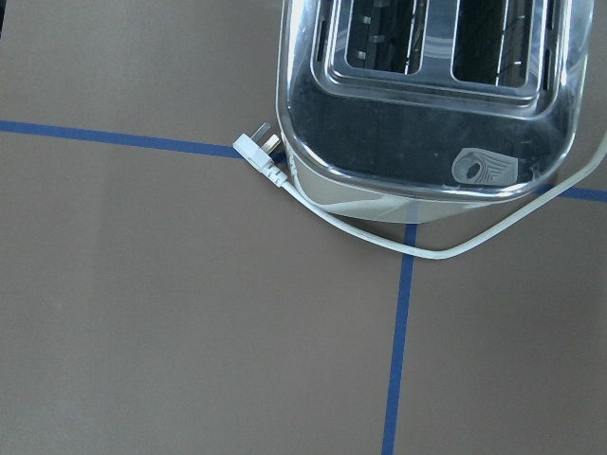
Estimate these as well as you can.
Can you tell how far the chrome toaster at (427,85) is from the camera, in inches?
9 in
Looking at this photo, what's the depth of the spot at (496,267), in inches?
16 in
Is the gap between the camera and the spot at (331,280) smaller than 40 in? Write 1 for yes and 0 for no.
1
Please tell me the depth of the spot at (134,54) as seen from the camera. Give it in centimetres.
41 cm
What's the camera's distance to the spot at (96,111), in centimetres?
41 cm
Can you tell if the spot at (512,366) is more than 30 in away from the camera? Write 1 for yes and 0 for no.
0
